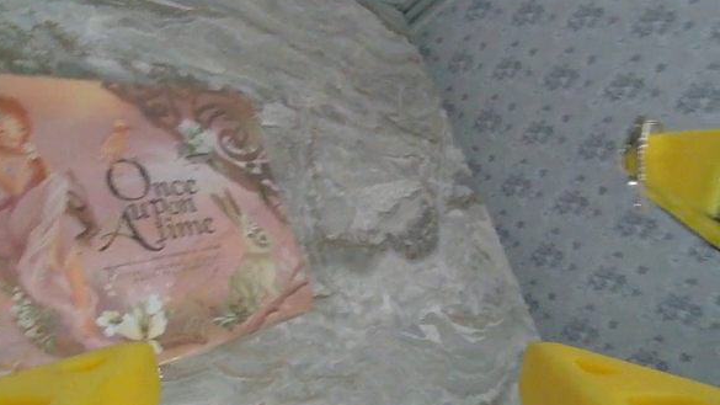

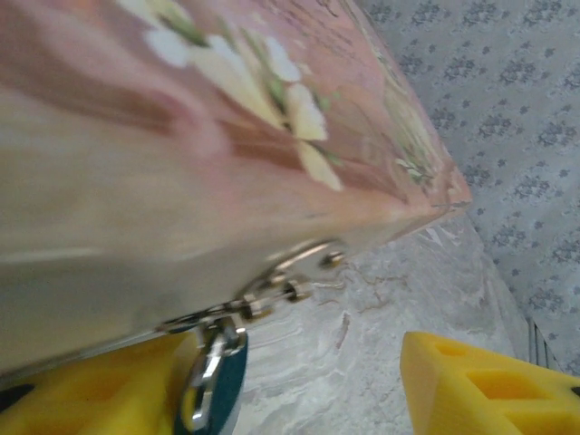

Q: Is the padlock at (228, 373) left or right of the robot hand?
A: left
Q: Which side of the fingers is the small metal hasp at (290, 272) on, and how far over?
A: left 0.2 cm
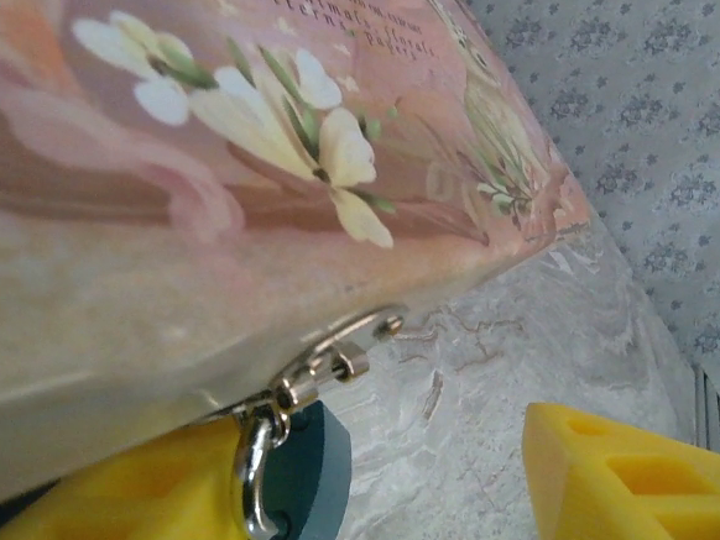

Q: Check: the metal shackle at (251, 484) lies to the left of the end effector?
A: yes
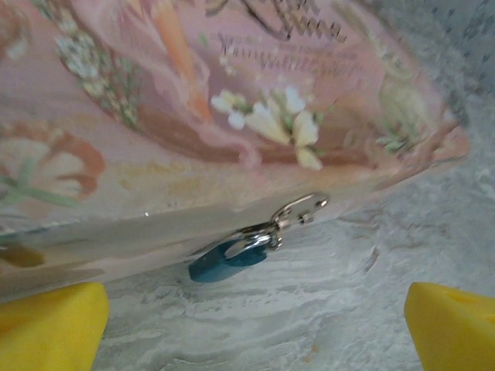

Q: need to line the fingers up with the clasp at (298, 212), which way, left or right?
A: right
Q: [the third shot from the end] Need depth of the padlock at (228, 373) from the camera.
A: 7.4 cm
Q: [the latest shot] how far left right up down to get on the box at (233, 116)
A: left 0.7 cm, up 5.3 cm
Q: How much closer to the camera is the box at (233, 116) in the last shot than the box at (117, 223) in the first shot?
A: 19.1 cm
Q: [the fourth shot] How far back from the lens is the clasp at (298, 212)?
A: 11.0 cm
